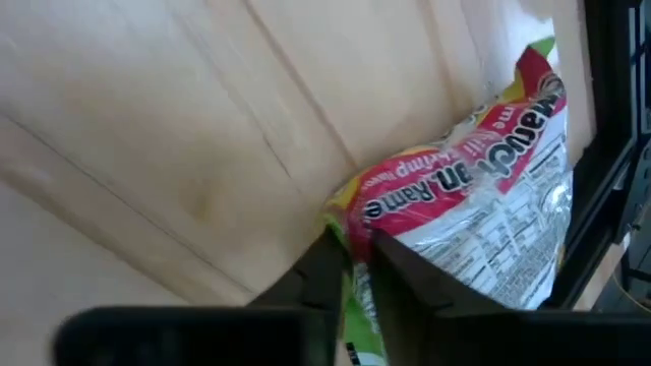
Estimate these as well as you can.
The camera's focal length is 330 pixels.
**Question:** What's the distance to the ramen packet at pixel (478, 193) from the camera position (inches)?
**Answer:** It's 4.6 inches away.

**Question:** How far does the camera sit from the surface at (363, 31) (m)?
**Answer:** The camera is 0.116 metres from the surface at (363, 31).

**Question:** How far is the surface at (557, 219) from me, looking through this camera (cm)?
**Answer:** I'd estimate 14.0 centimetres.

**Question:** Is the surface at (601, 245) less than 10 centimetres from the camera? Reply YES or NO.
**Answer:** NO.

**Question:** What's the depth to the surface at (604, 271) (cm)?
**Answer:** Its depth is about 33.2 centimetres.

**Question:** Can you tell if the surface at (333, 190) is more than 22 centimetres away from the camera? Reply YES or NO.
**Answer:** NO.

